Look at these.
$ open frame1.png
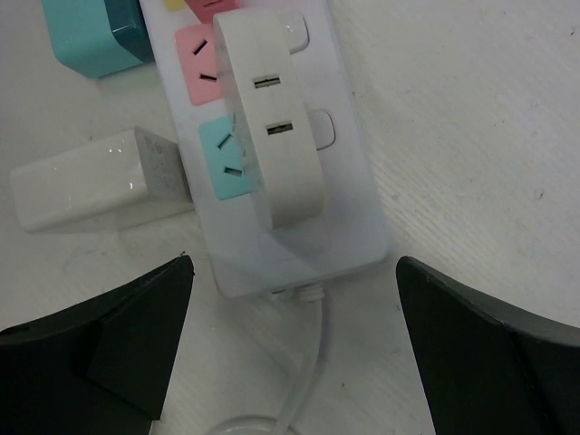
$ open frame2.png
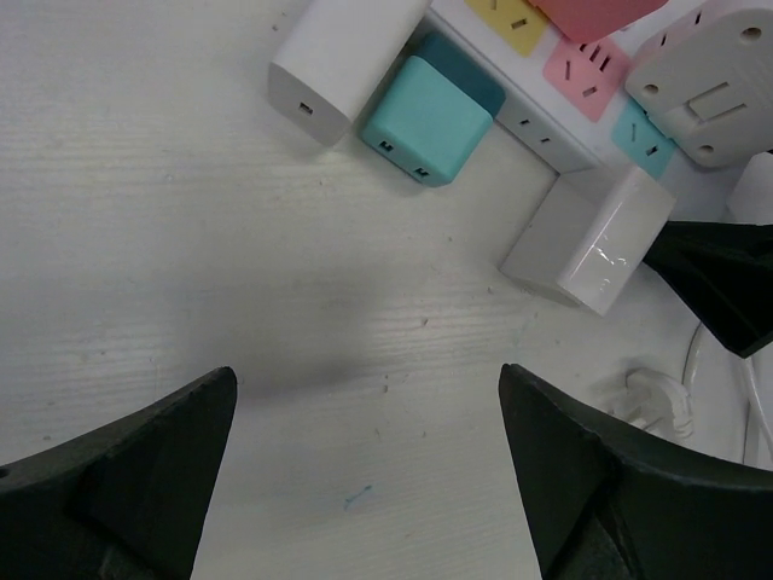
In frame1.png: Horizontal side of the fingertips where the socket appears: left
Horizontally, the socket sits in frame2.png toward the right.
